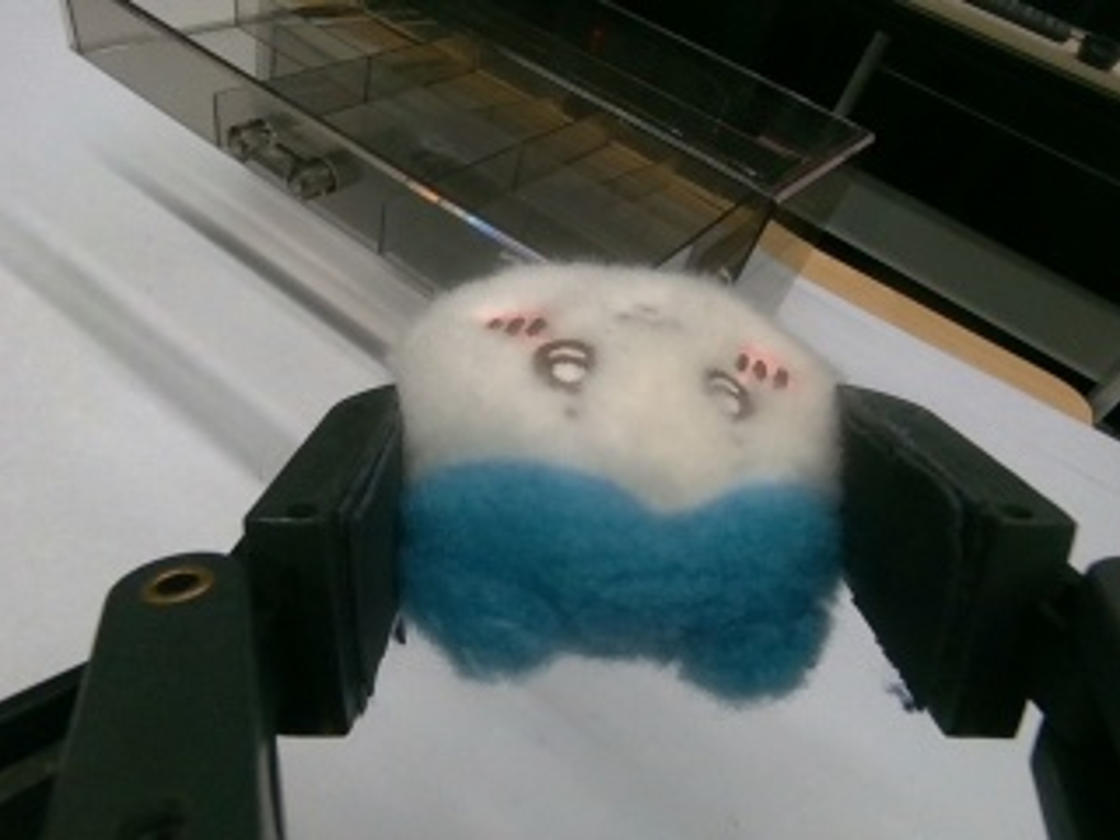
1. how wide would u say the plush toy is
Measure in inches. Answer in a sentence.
My estimate is 1.9 inches.
